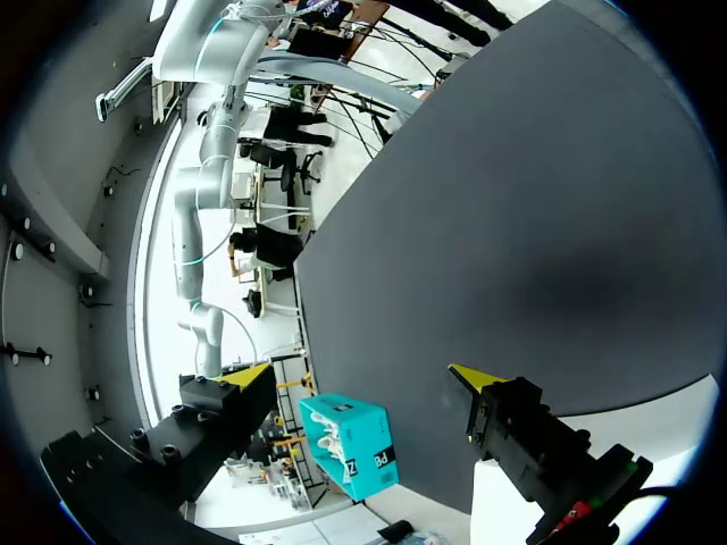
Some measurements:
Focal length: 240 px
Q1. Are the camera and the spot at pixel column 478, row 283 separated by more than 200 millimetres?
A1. yes

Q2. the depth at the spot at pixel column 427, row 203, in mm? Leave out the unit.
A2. 469

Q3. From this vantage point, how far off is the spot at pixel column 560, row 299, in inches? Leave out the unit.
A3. 9.9

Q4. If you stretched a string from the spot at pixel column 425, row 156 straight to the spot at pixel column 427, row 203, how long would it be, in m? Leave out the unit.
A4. 0.111

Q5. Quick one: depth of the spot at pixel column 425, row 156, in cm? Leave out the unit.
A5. 46.1

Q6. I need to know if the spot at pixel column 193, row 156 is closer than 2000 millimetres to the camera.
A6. no

